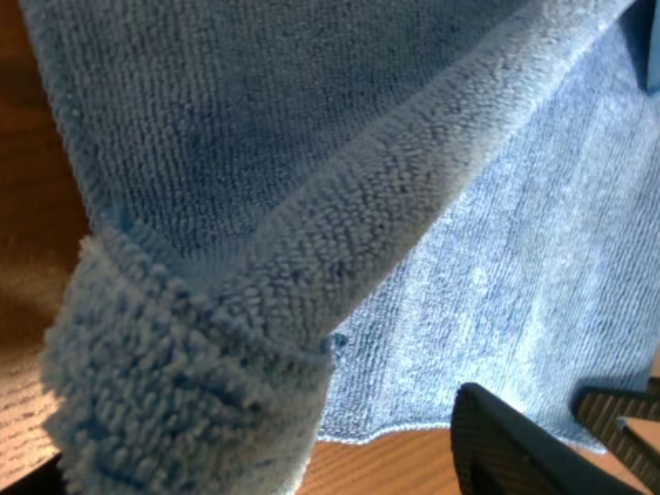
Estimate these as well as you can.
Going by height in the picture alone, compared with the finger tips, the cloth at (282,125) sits higher.
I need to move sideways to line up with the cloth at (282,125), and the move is 0.5 cm left.
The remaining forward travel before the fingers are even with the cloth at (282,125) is 4.5 cm.
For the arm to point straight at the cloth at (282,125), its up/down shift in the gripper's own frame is 5.0 cm up.
